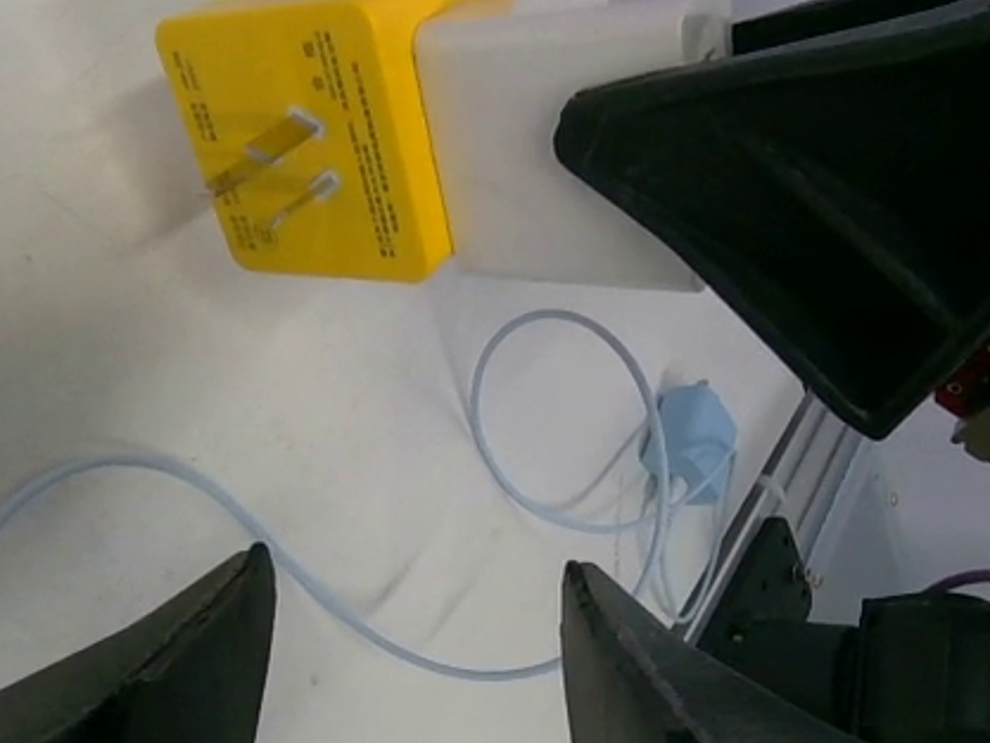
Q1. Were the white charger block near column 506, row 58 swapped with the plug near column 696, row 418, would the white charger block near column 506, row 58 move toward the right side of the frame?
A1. Yes

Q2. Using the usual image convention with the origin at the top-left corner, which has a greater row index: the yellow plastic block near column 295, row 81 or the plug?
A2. The plug

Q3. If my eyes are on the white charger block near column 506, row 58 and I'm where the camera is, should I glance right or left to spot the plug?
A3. Right

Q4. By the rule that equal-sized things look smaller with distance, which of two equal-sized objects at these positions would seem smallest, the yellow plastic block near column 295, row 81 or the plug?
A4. The plug

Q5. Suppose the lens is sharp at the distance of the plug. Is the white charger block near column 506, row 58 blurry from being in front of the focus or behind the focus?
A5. In front of the focus

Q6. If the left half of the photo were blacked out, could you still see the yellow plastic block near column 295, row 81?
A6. No

